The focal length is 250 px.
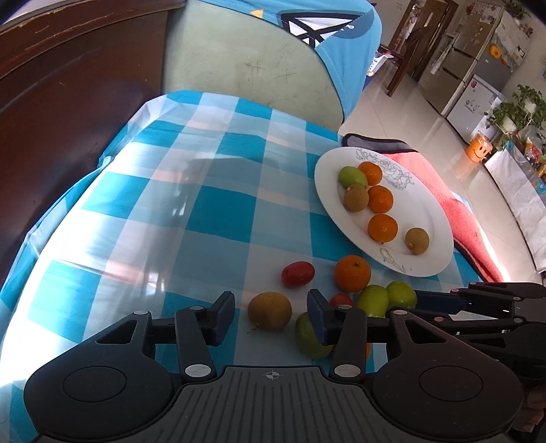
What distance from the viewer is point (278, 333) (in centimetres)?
17.6

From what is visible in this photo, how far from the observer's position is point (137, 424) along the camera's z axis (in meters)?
0.037

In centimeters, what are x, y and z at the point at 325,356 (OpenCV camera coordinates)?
(3.8, 8.8, 16.8)

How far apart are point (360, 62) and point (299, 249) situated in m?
0.298

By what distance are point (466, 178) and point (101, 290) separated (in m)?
2.022

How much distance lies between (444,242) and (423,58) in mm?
4552

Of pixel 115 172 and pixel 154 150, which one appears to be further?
pixel 154 150

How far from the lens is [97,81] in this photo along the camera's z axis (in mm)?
172

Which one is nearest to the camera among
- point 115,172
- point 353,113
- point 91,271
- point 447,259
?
point 91,271

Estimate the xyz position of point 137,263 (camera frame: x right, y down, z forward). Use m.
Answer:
(-0.106, 0.022, 0.177)

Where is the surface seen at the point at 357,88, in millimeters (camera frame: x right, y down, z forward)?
(130, -231, 336)

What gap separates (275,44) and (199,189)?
0.247m

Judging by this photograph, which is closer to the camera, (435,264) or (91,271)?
(91,271)

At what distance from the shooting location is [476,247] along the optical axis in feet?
0.935

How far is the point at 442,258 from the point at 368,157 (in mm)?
175

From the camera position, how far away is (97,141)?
219 millimetres

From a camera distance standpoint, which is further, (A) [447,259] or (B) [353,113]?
(B) [353,113]

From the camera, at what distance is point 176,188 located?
0.231m

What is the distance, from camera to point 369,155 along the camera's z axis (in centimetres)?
33.9

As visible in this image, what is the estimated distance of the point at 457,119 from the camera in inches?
82.15

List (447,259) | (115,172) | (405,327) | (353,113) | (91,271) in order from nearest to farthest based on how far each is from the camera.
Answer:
(405,327), (91,271), (115,172), (447,259), (353,113)

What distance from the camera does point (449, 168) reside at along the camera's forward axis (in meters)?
1.375

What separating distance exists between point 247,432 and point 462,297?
0.211m
